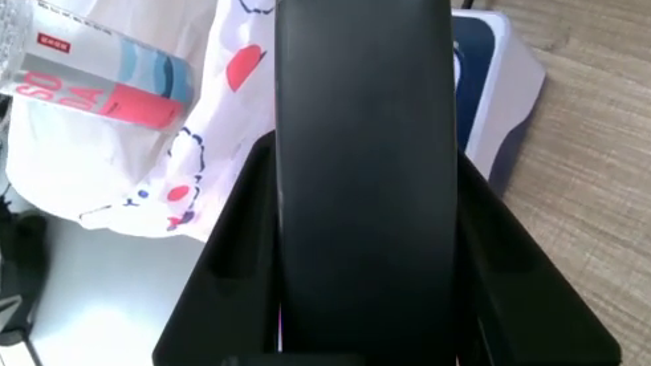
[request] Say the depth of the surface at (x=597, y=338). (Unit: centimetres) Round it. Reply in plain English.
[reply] In this image, the depth of the surface at (x=597, y=338) is roughly 7 cm.
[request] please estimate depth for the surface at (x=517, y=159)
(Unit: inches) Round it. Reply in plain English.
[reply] The z-distance from the camera to the surface at (x=517, y=159) is 8 in.
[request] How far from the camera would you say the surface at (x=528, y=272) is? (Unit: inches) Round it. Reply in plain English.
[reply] Relative to the camera, the surface at (x=528, y=272) sits at a depth of 3 in.
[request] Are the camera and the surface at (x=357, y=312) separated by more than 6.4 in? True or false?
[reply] false
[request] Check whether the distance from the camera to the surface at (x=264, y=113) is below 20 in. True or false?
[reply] true
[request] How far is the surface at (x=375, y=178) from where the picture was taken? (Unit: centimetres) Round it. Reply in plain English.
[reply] From the viewpoint of this photo, the surface at (x=375, y=178) is 9 cm away.
